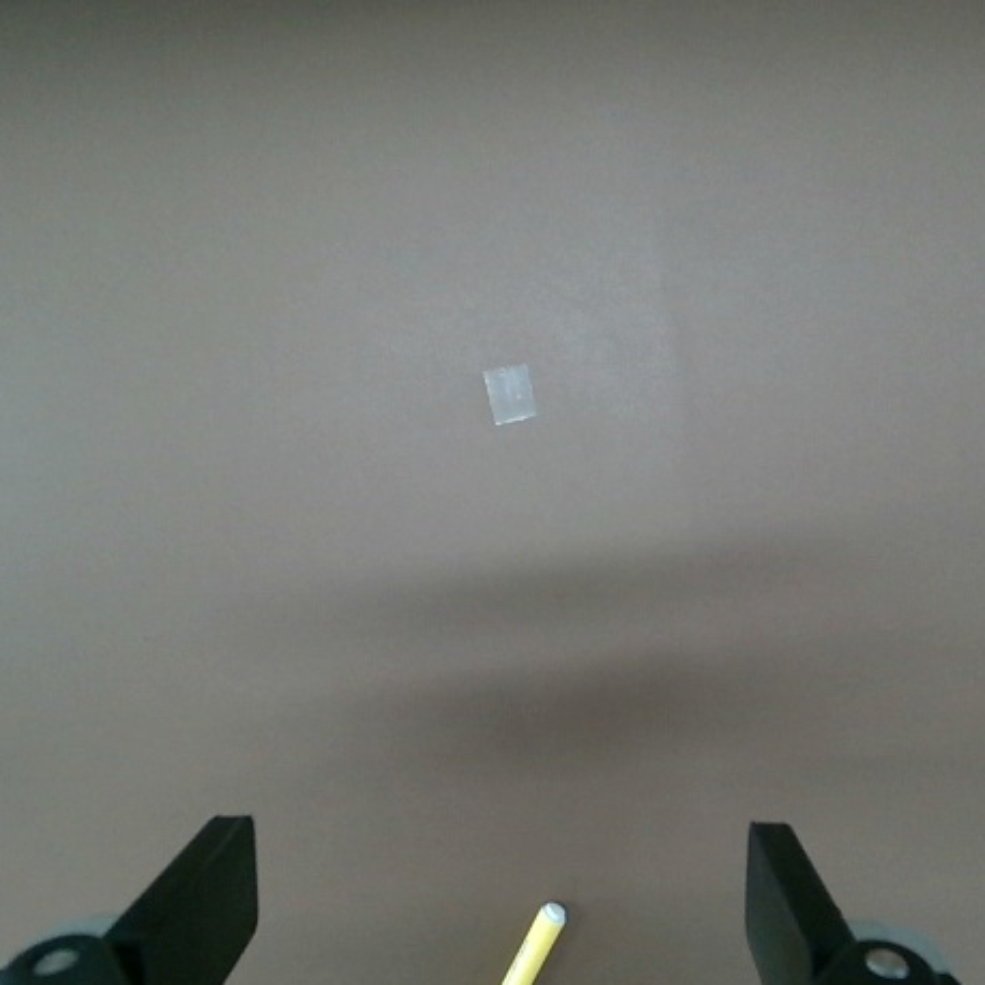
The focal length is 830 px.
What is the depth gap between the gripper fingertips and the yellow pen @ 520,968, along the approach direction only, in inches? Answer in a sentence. Along the tool axis, the yellow pen @ 520,968 sits beyond the tool tip by 11.9 inches.
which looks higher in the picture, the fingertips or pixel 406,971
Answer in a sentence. In the picture, the fingertips appear higher than pixel 406,971.
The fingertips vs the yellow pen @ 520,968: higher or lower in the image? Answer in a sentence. The fingertips are higher in the image.
